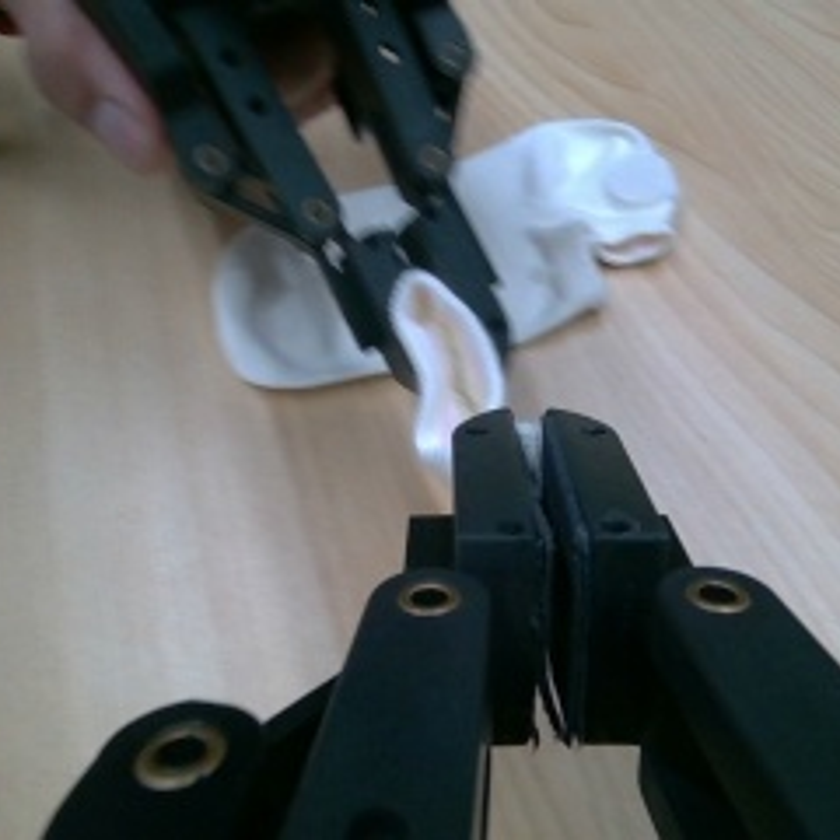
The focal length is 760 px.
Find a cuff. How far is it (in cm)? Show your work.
Position in the image: (453, 362)
Endpoints: (416, 376), (499, 361)
Span in pixels = sqrt((499 - 416)**2 + (376 - 361)**2) = 84 px
Actual span ~ 1.9 cm
Distance = focal length * actual span / span in pixels = 760 * 1.9 / 84 = 17.2 cm
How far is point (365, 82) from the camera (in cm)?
17.3
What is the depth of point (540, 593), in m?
0.08
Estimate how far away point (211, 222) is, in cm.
26.2
